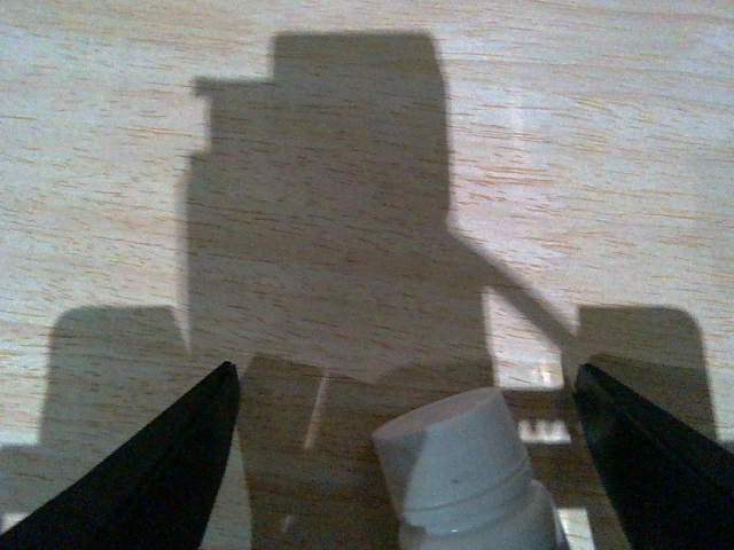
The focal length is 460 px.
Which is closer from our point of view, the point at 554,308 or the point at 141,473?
the point at 141,473

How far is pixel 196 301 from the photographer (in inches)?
4.22

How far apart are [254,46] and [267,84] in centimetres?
1.2

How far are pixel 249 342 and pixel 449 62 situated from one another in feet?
0.284

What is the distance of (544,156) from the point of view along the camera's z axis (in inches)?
4.45

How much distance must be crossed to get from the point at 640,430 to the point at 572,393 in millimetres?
21

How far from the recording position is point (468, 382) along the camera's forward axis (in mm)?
103

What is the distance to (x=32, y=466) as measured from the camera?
99mm

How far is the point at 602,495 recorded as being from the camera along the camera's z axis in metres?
0.085

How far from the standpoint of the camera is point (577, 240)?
10.9 centimetres

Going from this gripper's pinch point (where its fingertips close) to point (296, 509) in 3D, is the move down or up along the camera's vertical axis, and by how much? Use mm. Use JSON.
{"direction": "down", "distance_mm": 27}

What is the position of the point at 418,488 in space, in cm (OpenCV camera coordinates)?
(0.9, 3.6, 7.9)

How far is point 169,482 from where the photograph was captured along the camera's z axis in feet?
0.230

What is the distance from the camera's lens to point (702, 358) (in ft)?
0.341

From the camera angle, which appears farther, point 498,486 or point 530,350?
point 530,350

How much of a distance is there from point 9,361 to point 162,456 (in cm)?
6.0

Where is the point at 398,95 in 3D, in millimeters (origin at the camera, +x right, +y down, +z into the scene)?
(8, -47, 116)

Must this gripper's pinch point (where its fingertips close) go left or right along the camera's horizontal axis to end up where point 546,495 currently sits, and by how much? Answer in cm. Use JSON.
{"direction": "right", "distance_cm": 2.5}

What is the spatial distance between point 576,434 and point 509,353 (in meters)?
0.022

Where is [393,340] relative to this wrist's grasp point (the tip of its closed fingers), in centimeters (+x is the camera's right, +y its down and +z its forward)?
(-0.2, -0.9, 0.5)

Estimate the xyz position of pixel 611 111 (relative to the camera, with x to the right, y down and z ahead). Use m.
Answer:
(0.062, -0.043, 0.115)

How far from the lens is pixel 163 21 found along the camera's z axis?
0.120 meters

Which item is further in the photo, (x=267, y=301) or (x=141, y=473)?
(x=267, y=301)

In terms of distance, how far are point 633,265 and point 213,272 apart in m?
0.100

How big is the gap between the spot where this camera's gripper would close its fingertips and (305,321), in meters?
0.026
